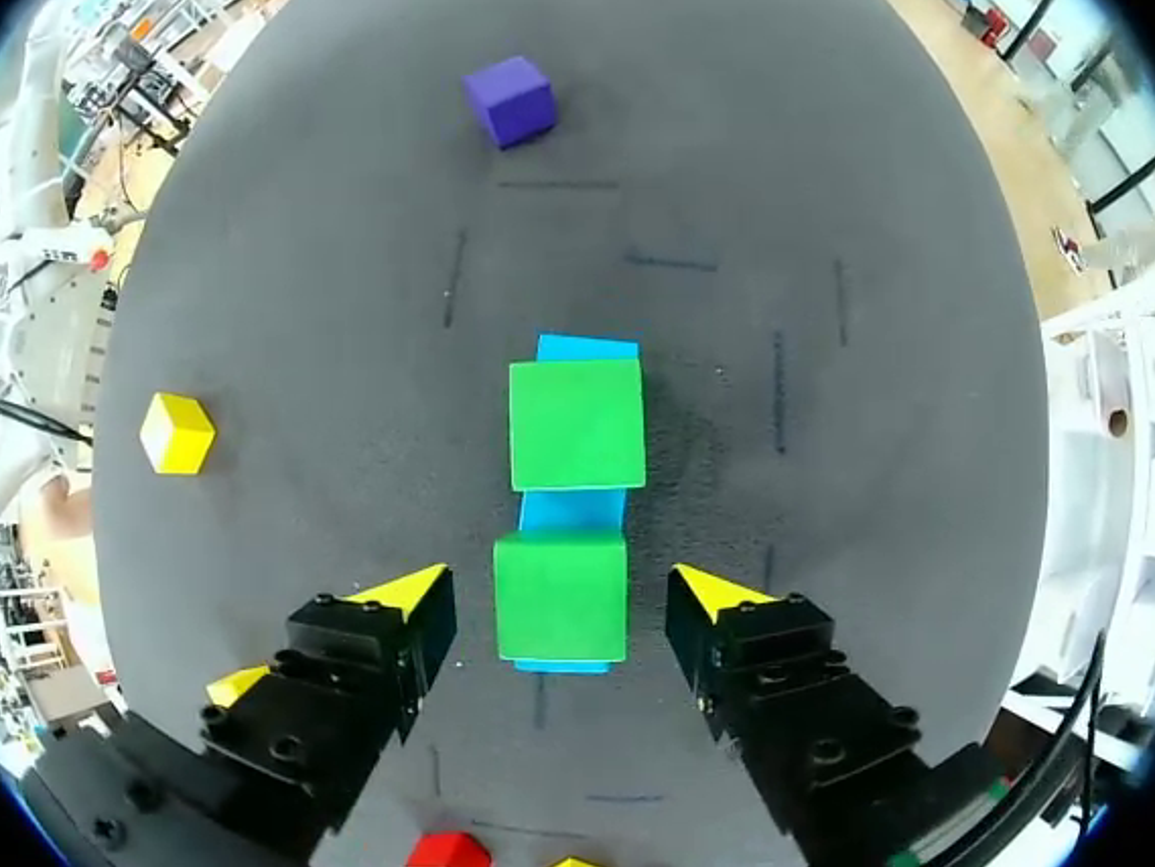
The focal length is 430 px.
<question>A laser rangefinder at the camera fires one pulse that strikes both the purple cube at [510, 96] and the green cube at [573, 411]. Does the reflection off the purple cube at [510, 96] come back earlier?</question>
<answer>no</answer>
<question>Suppose the image is rotated 180 degrees. Which of the green cube at [573, 411] or the purple cube at [510, 96] would end up nearer the bottom edge?</question>
<answer>the purple cube</answer>
<question>Using a heat-style depth colormap where near is light and far is dark, would the green cube at [573, 411] or the purple cube at [510, 96] be the darker patch? Answer the green cube at [573, 411] or the purple cube at [510, 96].</question>
<answer>the purple cube</answer>
